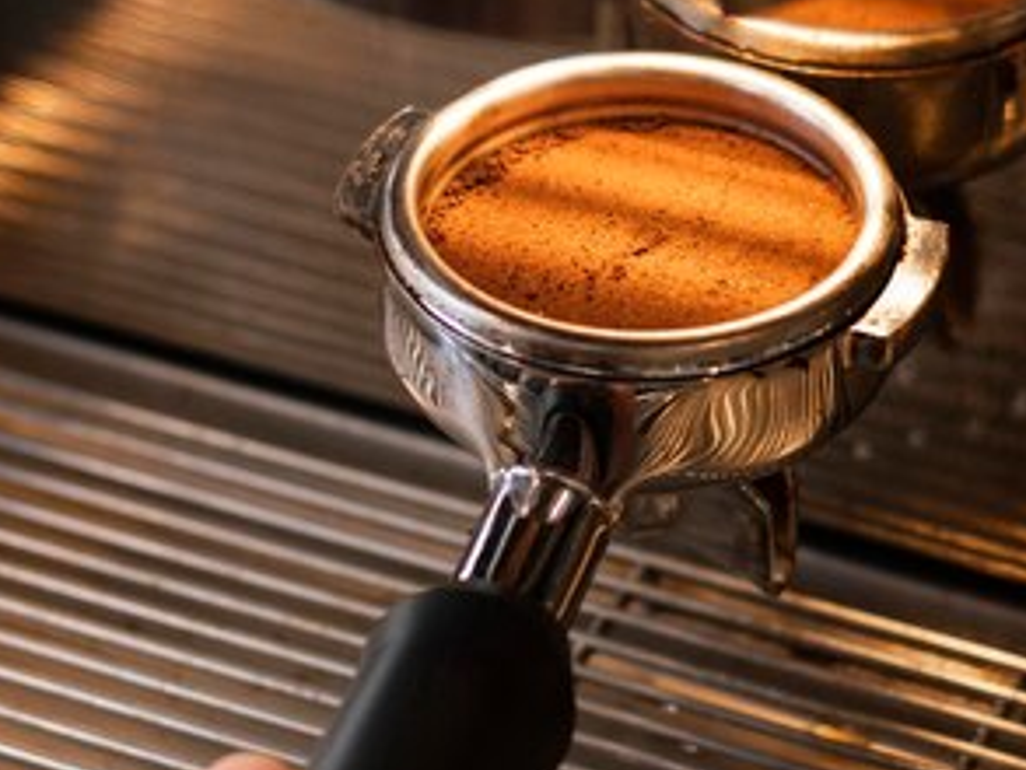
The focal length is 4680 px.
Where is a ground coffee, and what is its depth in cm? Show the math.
Position in the image: (642, 225)
Edge pixels: (425, 222), (856, 225)
Size in the image = √((856 - 425)² + (225 - 222)²) = 431 px
Physical size ≈ 5.8 cm
Depth = focal length · physical size / size in the image = 4680 · 5.8 / 431 = 63.0 cm
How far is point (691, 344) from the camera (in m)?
0.599
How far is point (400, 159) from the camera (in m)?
0.631
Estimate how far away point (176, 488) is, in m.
0.725
